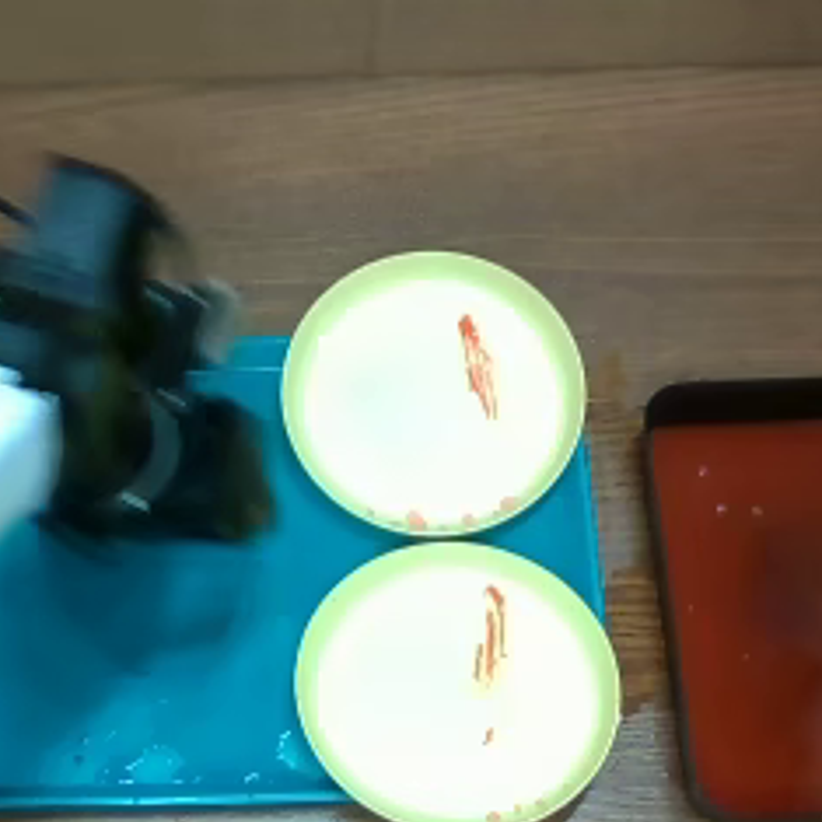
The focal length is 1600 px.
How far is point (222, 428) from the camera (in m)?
0.758
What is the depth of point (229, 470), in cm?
77.5
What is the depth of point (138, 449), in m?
0.732
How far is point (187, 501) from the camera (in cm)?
75.8
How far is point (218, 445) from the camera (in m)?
0.757
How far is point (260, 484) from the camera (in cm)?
82.6
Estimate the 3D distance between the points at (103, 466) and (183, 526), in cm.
6.3
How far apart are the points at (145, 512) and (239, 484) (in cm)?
4.8
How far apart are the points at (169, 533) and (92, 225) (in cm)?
16.3
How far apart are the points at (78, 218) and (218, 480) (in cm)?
14.4
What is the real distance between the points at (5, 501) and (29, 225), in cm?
14.6
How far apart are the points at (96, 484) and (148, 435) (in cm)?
3.4
